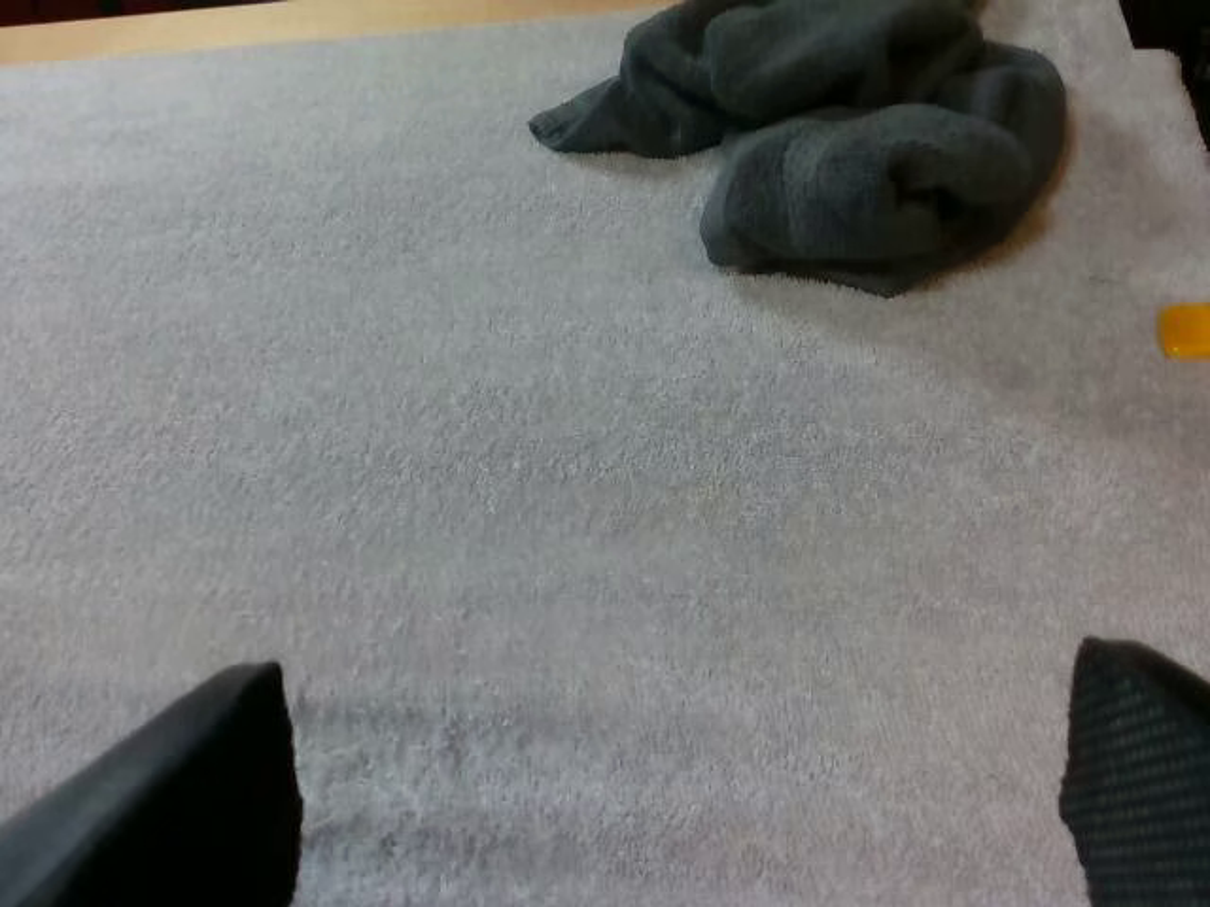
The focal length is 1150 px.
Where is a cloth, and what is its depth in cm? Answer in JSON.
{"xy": [927, 142], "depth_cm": 42.0}
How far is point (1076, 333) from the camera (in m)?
0.445
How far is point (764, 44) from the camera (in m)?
0.517
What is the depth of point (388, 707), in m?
0.385
